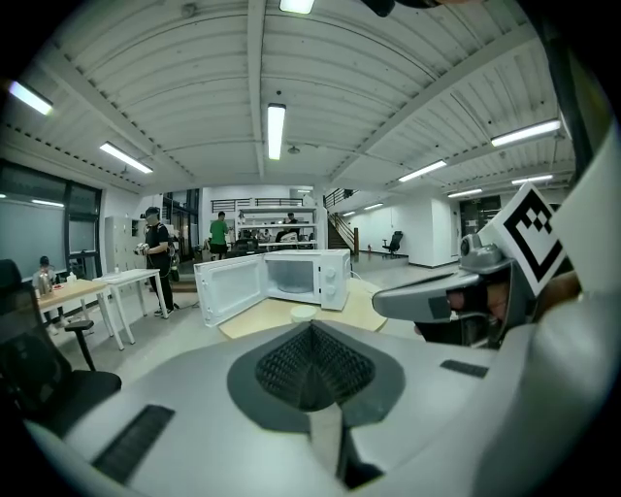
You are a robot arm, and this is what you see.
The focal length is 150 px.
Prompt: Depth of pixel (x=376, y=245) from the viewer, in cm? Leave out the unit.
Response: 591.7

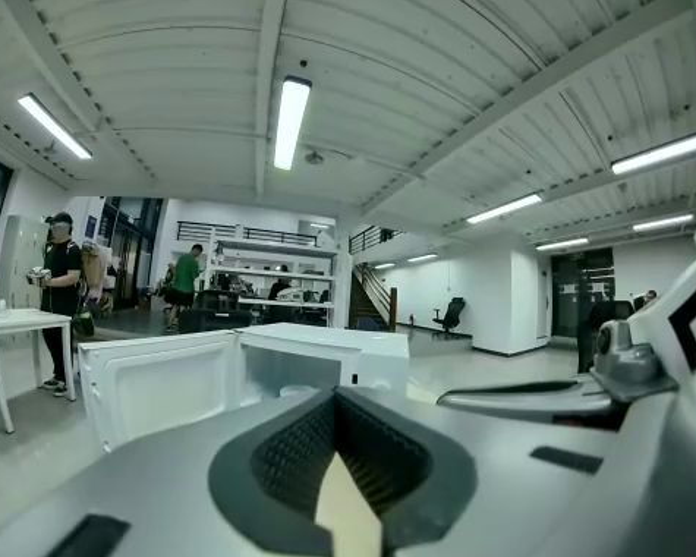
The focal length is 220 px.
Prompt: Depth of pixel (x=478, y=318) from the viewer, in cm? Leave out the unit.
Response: 499.4

